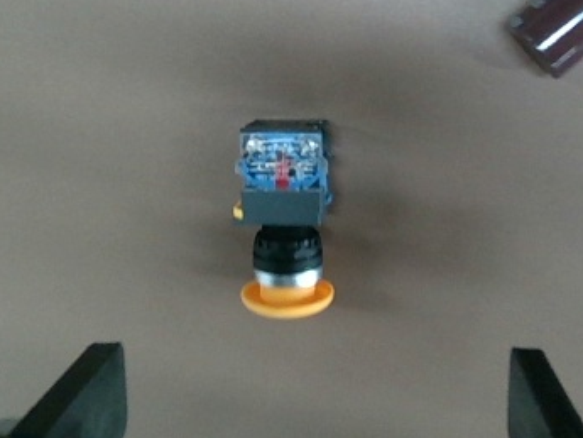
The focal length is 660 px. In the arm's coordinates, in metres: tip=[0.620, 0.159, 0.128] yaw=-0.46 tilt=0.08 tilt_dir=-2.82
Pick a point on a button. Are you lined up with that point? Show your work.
Button: at (281, 208)
Spot straight below the gripper: (355, 208)
Offset right in the image ≈ -0.028 m
Offset up in the image ≈ 0.009 m
Image right, in the arm's axes = (cos(yaw), sin(yaw)) = (cos(-0.46), sin(-0.46)) = (0.896, -0.444)
Image up, in the arm's axes = (-sin(yaw), cos(yaw)) = (0.444, 0.896)
Move = offset right · image right + offset up · image up = -0.028 · (0.896, -0.444) + 0.009 · (0.444, 0.896) = (-0.021, 0.020) m
Target = tip + move = (0.620, 0.159) + (-0.021, 0.020) = (0.599, 0.179) m
Distance to move = √((-0.021)² + 0.020²) = 0.029 m
Lined up (within 0.02 m)? 0.029 ≥ 0.02, so no
